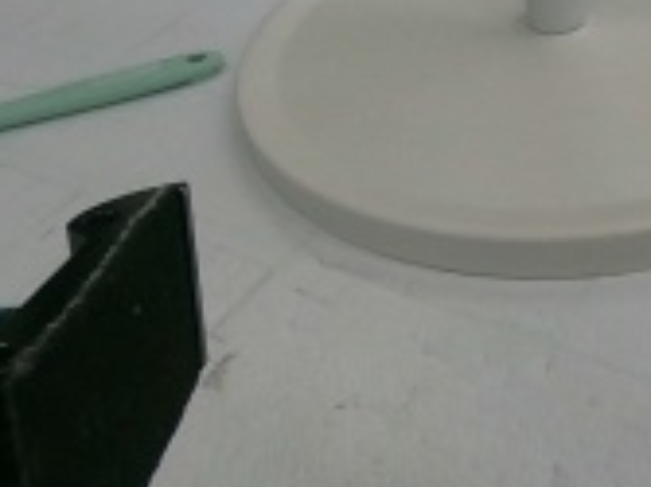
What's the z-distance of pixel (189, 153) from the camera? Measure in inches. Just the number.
10.5
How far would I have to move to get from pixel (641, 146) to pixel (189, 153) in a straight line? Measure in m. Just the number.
0.136
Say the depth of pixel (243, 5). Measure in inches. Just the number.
13.5
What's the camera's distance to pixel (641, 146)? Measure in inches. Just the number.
8.1
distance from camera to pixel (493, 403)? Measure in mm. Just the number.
172
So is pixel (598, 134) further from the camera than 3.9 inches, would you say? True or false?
true
